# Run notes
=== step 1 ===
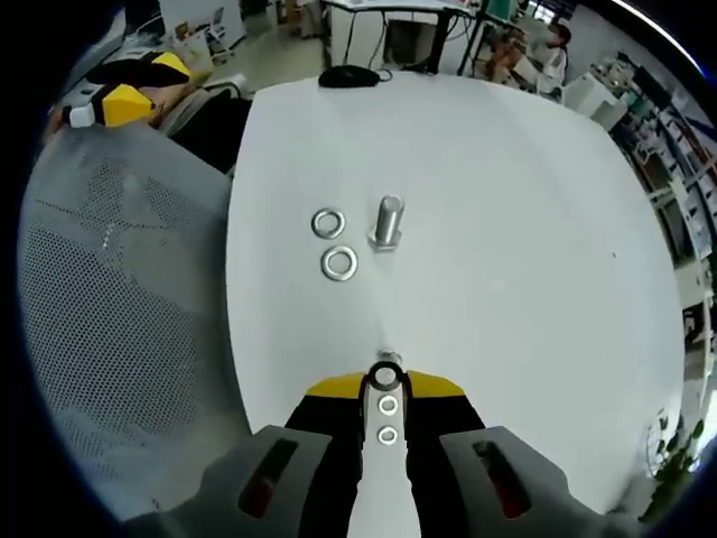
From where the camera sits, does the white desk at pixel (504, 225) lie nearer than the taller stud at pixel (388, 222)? no
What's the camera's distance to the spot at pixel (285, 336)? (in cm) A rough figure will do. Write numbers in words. twenty-one centimetres
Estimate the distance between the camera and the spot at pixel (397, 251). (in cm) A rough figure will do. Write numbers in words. twenty-four centimetres
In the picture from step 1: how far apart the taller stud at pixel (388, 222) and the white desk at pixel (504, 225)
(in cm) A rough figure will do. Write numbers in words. seventeen centimetres
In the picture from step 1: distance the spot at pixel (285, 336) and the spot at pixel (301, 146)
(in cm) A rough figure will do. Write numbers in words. twenty-five centimetres
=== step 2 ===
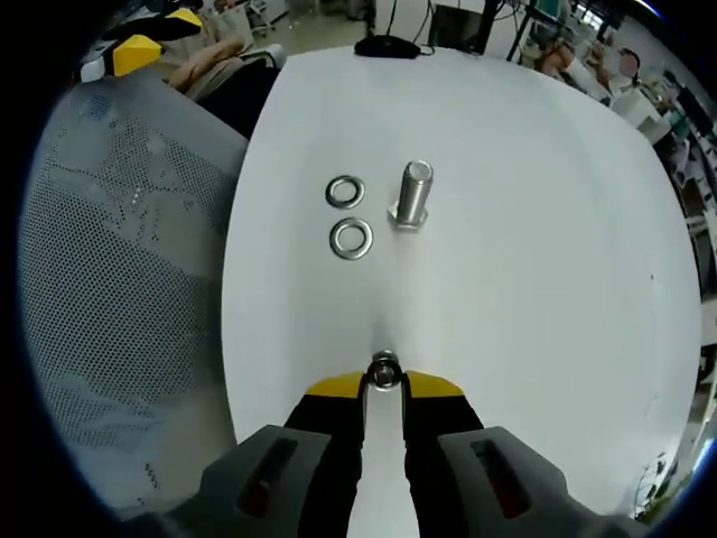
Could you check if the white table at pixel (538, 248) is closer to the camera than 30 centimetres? yes
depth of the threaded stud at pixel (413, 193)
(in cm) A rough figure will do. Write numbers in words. fifteen centimetres
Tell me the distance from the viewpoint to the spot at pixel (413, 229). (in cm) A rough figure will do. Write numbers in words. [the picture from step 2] twenty centimetres
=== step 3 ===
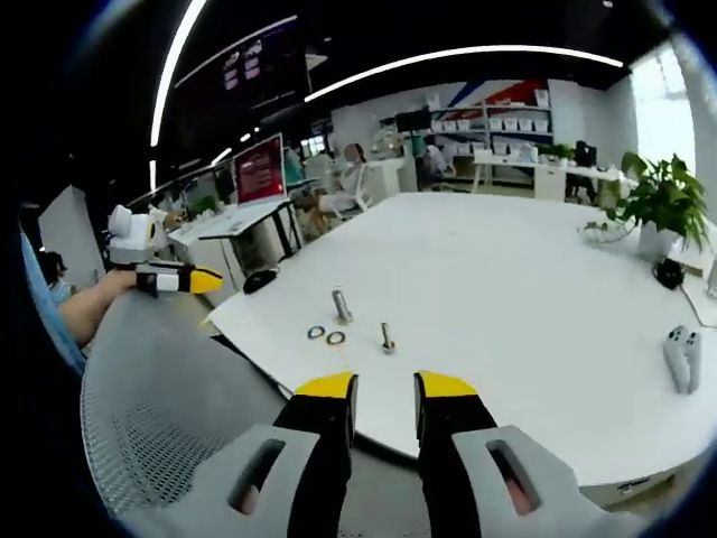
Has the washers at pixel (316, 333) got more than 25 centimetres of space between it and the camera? yes
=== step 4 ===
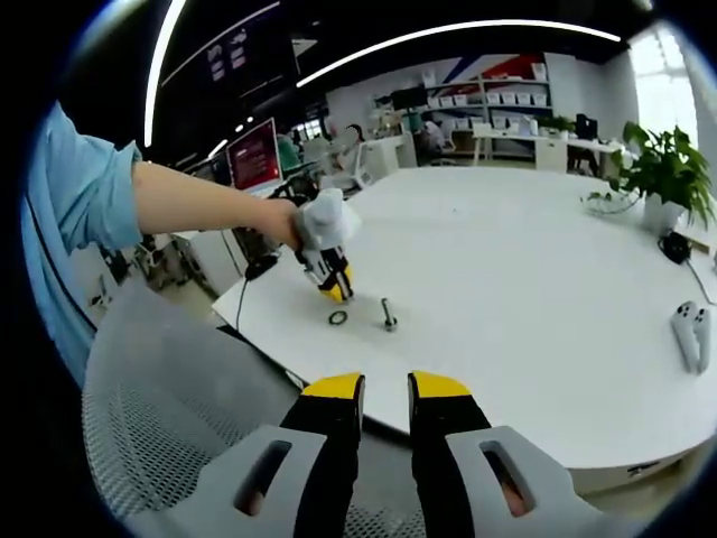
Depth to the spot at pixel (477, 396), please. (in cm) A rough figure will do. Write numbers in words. twenty-four centimetres
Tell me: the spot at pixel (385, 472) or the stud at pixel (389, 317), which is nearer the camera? the spot at pixel (385, 472)
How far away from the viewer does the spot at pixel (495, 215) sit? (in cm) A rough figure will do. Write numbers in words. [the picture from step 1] twenty-seven centimetres
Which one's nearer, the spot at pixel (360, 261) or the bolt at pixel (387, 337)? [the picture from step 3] the bolt at pixel (387, 337)
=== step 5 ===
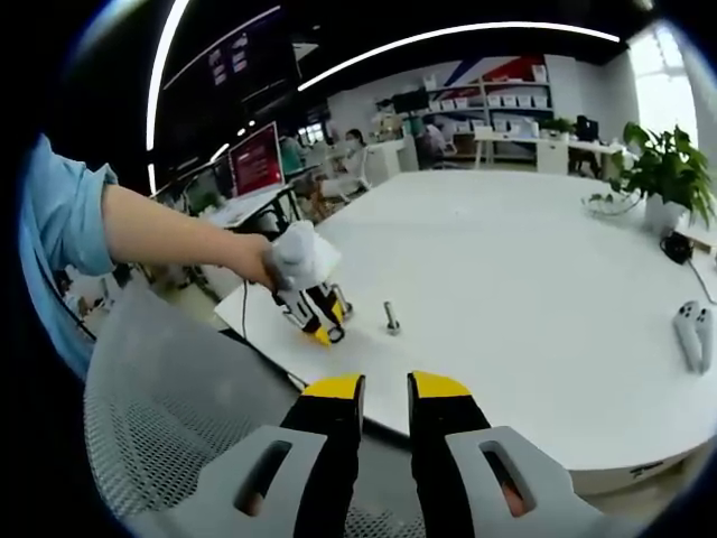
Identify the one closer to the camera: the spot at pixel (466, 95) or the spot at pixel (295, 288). the spot at pixel (295, 288)
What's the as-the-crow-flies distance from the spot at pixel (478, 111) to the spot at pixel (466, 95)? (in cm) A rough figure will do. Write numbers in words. forty-six centimetres
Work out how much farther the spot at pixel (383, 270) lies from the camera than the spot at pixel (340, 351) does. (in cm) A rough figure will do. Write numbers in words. sixteen centimetres
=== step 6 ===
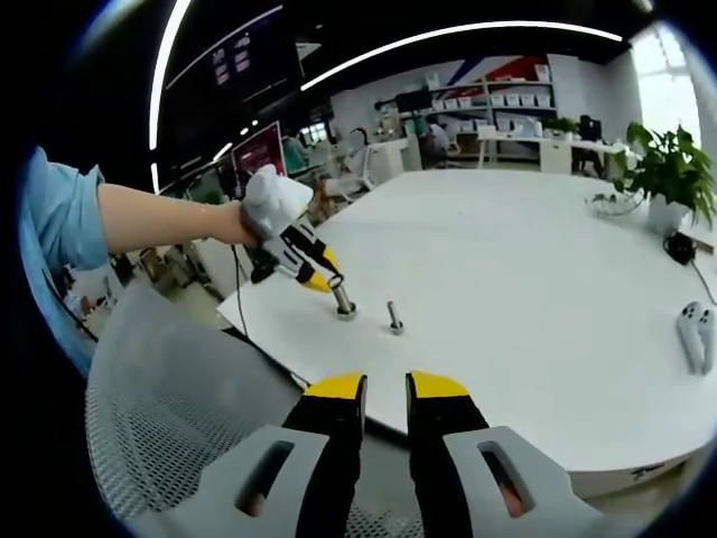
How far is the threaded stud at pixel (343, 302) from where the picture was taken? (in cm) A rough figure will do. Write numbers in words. forty centimetres
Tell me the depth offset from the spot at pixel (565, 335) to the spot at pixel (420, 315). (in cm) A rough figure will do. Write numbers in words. twelve centimetres
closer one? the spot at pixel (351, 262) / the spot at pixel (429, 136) the spot at pixel (351, 262)
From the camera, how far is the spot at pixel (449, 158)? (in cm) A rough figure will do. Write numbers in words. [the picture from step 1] twenty-nine centimetres
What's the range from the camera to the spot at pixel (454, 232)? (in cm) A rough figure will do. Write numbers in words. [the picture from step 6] fifty-eight centimetres
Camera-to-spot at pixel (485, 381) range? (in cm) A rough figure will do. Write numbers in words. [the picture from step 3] twenty-eight centimetres
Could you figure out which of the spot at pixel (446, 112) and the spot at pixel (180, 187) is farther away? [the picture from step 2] the spot at pixel (446, 112)
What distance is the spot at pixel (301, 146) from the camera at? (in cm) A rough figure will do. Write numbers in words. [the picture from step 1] twenty-eight centimetres
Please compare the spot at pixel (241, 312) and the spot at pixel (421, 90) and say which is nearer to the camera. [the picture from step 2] the spot at pixel (241, 312)
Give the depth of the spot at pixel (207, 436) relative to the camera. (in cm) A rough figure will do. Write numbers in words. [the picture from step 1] sixteen centimetres
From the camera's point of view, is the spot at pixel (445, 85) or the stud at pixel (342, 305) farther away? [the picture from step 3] the spot at pixel (445, 85)
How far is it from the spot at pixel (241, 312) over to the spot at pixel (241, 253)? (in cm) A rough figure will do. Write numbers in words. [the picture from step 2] five centimetres
